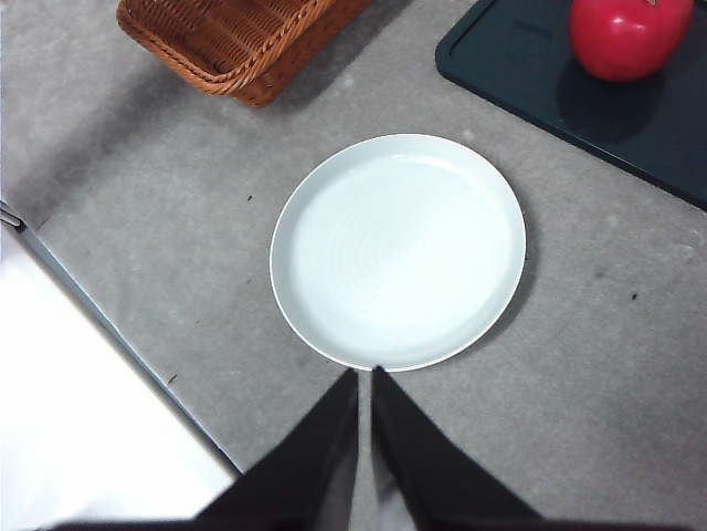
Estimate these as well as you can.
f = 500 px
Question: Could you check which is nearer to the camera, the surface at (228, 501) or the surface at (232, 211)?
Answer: the surface at (228, 501)

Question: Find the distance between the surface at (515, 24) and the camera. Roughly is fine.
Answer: 42 centimetres

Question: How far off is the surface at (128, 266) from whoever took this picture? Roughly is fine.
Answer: 43 centimetres

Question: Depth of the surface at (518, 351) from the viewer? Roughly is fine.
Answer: 32 centimetres

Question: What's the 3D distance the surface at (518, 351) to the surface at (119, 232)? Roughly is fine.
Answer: 35 centimetres

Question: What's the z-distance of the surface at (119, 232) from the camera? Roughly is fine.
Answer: 45 centimetres

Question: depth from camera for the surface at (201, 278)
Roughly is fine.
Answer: 41 centimetres

